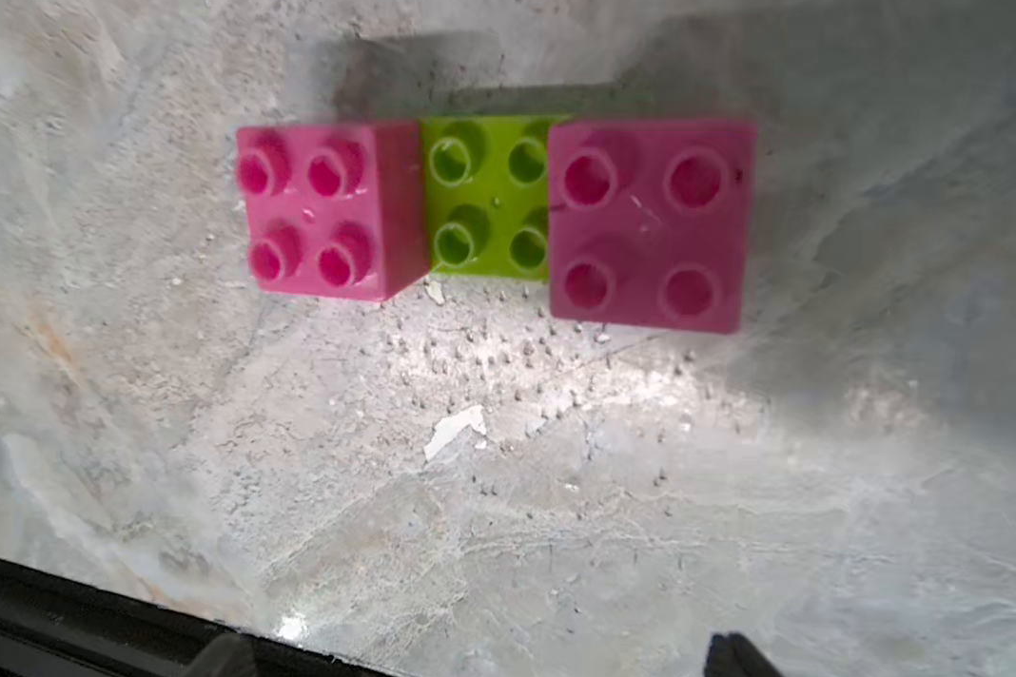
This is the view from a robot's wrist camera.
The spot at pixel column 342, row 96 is 0 millimeters above the table.
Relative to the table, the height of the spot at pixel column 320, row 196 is 27 millimeters.
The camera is 136 millimeters above the table.
